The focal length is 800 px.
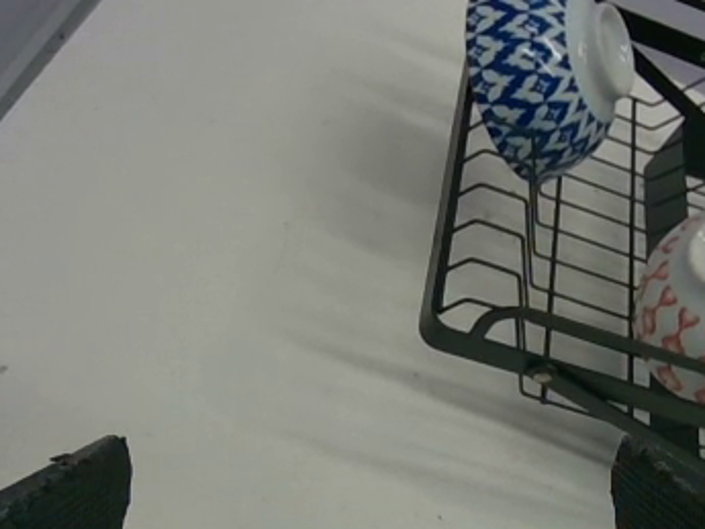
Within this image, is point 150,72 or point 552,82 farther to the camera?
point 150,72

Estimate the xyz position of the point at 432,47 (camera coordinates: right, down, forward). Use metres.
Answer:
(0.061, -0.161, 0.619)

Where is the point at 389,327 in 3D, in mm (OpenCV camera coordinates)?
(22, 38, 474)

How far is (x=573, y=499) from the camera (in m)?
0.439

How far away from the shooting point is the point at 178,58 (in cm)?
55.1

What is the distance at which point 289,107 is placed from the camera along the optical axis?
1.808 feet

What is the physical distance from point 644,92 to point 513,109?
0.703ft

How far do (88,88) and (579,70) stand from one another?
29.9 cm

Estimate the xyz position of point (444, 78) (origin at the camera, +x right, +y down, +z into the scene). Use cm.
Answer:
(6.9, -13.5, 60.4)

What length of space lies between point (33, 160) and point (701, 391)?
386mm

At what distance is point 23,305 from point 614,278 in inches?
14.20

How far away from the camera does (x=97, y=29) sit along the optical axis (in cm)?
54.8

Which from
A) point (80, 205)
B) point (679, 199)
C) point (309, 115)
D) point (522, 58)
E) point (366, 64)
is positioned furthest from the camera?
point (366, 64)

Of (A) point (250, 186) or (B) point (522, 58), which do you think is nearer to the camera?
(B) point (522, 58)

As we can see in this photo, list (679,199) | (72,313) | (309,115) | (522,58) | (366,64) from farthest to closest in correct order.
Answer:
(366,64), (309,115), (679,199), (72,313), (522,58)

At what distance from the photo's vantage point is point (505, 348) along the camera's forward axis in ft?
1.119

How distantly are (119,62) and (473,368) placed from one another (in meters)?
0.298

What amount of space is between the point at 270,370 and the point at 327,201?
127 mm

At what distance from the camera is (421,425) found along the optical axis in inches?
17.44

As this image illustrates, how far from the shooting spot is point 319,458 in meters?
0.418

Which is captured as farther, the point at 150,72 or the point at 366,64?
the point at 366,64

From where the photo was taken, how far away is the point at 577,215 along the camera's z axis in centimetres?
55.5

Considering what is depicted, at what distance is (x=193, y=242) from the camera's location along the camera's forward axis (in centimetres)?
47.4
